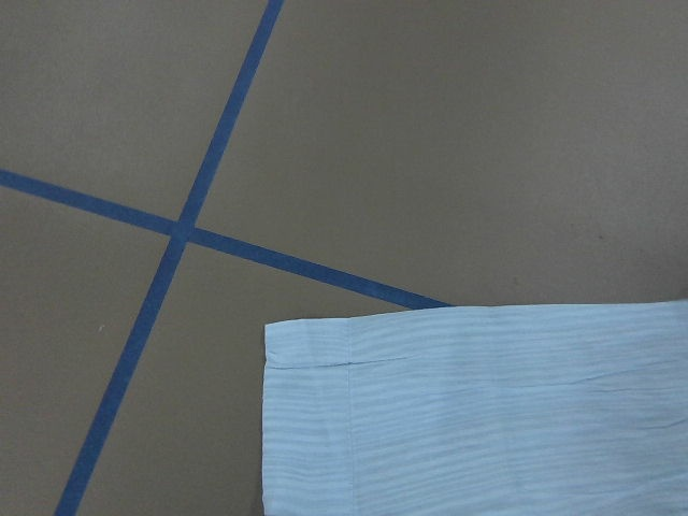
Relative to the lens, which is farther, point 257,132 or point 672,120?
point 672,120

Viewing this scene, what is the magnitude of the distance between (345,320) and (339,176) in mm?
93

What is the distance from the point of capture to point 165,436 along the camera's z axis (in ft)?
0.862

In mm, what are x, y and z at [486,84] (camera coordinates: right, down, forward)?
(100, -125, 354)

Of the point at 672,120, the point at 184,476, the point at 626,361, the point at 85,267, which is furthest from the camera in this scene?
the point at 672,120

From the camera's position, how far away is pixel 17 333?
0.881 feet

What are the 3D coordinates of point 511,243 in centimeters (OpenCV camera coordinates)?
(10.7, -1.1, 32.0)

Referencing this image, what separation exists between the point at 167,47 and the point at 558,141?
273mm

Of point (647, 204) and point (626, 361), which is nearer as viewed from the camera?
point (626, 361)

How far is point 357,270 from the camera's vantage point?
11.91 inches

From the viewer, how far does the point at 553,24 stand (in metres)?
0.378

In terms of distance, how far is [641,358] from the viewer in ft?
1.003

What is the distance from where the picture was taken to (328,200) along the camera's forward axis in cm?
31.3

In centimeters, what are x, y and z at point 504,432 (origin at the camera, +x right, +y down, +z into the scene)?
(9.0, 9.7, 28.2)

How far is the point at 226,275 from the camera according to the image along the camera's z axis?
29.2 centimetres

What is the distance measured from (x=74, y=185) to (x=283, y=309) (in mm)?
144

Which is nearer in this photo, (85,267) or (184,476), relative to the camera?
(184,476)

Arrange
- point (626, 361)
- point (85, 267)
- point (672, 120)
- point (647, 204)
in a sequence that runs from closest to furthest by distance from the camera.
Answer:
point (85, 267)
point (626, 361)
point (647, 204)
point (672, 120)

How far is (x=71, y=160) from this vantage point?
30.0cm

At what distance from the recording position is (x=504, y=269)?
1.031 ft

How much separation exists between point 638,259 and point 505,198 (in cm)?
9.5

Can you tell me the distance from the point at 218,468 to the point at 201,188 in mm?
160

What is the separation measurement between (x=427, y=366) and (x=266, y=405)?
0.094m
